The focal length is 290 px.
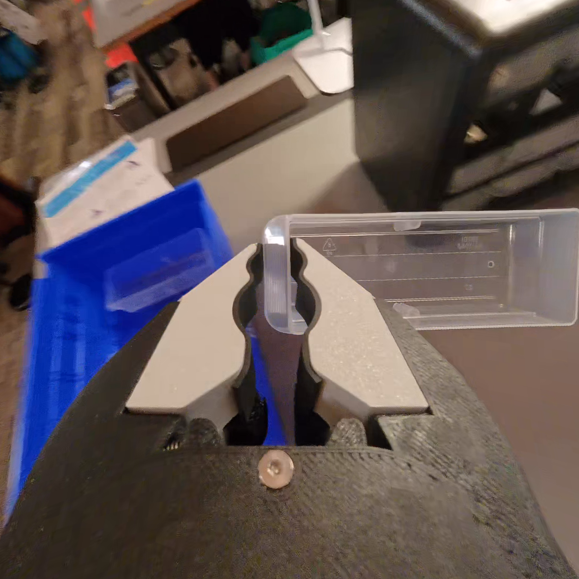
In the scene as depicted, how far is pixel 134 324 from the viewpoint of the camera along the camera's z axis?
1.242ft

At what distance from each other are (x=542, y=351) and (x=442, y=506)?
0.986 ft

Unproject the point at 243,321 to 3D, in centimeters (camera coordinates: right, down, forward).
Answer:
(-1.7, 1.1, 10.0)

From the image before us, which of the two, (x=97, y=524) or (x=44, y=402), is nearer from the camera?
(x=97, y=524)

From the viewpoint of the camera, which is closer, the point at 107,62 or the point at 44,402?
the point at 44,402

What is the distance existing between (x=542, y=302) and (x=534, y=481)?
0.572 feet

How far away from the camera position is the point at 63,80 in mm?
2616

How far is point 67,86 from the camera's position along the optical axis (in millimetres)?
2535

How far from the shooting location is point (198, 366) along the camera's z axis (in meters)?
0.073

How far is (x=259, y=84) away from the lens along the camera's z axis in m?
0.500

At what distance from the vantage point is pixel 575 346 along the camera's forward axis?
0.270m

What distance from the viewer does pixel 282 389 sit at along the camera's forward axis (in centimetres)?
31.1

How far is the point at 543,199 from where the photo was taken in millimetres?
319

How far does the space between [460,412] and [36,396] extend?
13.67 inches

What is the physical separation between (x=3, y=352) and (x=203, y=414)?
2.208 meters

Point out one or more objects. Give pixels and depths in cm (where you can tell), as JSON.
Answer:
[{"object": "clear drawer", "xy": [453, 265]}, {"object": "table", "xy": [284, 167], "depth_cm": 41.7}, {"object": "blue bin", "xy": [86, 302], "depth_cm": 35.3}]

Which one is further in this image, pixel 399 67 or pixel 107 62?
pixel 107 62

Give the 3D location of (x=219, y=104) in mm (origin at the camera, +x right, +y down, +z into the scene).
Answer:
(-131, -338, 506)
